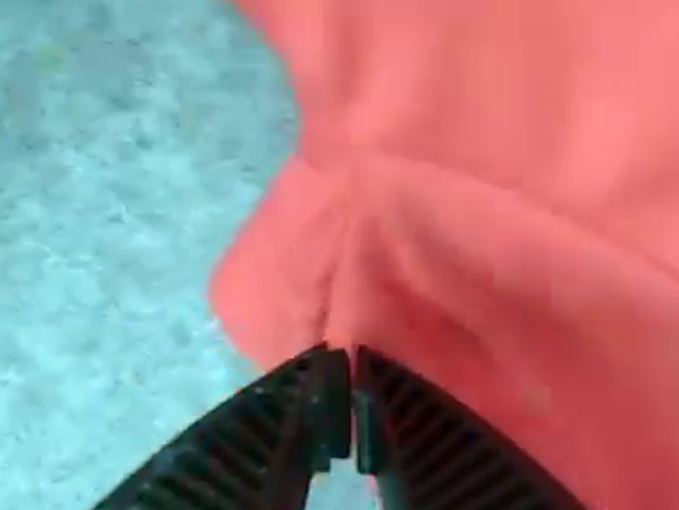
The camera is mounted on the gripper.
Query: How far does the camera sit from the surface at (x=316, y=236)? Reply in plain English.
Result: About 14.2 centimetres.
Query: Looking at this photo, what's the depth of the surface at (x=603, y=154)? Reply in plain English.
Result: The camera is 12.6 centimetres from the surface at (x=603, y=154).
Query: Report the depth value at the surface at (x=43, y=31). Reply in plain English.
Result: That's 13.7 centimetres.
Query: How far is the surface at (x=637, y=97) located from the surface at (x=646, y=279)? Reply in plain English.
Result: That's roughly 3.2 centimetres.
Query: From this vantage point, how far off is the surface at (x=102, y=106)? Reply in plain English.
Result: Approximately 14.2 centimetres.
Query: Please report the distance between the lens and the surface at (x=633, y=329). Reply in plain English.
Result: Roughly 14.0 centimetres from the viewpoint.
